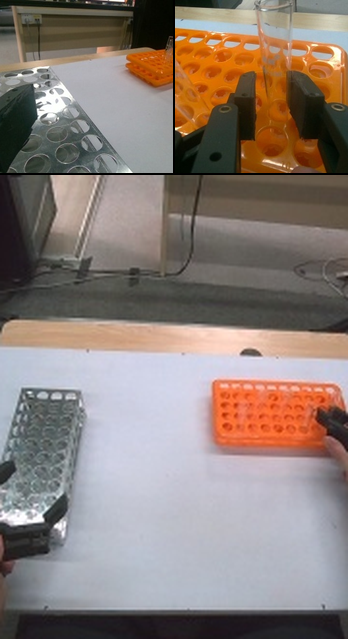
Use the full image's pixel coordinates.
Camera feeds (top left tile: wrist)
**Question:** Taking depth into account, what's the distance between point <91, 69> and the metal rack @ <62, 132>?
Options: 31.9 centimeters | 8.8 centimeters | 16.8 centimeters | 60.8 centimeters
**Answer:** 31.9 centimeters

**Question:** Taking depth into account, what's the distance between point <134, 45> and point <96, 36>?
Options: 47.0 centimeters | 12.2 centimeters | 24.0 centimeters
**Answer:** 47.0 centimeters

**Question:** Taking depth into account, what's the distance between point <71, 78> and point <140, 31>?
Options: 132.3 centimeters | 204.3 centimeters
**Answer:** 132.3 centimeters

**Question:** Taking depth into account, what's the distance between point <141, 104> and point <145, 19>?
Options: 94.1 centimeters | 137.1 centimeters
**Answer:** 137.1 centimeters

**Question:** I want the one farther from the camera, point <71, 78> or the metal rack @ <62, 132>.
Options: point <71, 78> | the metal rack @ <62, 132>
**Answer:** point <71, 78>

